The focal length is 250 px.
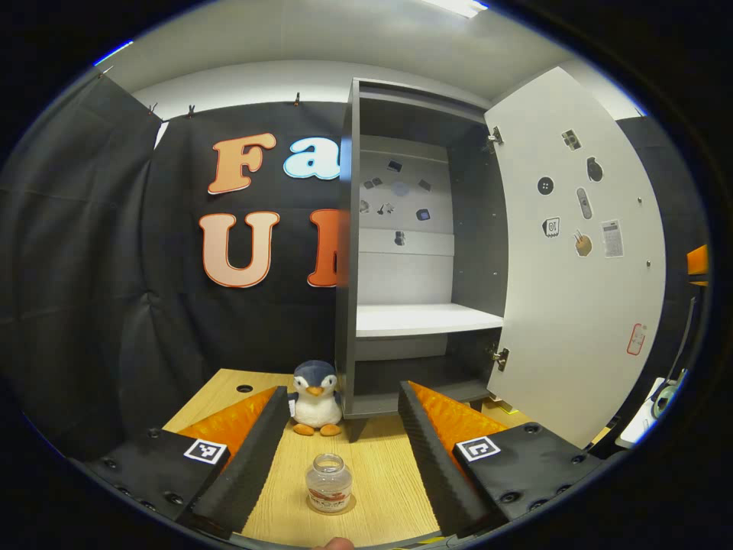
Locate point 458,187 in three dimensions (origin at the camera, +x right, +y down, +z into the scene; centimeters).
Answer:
(12.0, -12.8, 28.6)

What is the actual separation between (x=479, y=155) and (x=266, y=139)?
0.33 meters

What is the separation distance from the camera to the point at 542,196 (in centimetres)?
15.0

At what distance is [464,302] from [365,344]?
12.9 centimetres

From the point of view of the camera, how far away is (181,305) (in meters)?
0.31

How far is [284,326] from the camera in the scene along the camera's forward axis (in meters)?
0.34

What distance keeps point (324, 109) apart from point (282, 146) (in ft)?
0.41

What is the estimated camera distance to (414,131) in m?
0.26

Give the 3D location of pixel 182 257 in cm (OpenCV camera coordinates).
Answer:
(-28.7, -3.3, 30.8)

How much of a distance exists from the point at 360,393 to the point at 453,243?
0.23 m

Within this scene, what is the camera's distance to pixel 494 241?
8.81 inches

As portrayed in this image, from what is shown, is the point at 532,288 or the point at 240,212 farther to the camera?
the point at 240,212

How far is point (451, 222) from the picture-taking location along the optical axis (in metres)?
0.30

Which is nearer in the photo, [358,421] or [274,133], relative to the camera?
[358,421]

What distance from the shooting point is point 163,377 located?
266 millimetres

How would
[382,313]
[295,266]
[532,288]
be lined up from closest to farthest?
[532,288], [382,313], [295,266]

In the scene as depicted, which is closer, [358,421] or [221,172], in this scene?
[358,421]

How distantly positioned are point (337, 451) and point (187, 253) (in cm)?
36.7

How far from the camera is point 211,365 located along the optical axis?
13.34 inches

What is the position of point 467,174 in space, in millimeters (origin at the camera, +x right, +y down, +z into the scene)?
(127, -140, 263)

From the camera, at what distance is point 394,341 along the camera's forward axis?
28.8cm

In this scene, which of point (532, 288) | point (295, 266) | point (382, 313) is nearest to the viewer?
point (532, 288)

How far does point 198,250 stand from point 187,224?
0.06 meters
